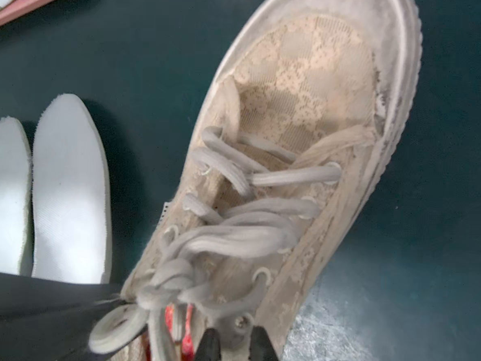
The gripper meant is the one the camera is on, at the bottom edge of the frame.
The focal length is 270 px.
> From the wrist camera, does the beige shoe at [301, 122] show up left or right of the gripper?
right
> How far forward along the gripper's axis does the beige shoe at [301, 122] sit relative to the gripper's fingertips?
71 mm
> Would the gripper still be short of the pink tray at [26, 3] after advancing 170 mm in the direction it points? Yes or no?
yes
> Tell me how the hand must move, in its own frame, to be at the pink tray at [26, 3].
175 mm to the left, 117 mm up, 216 mm forward
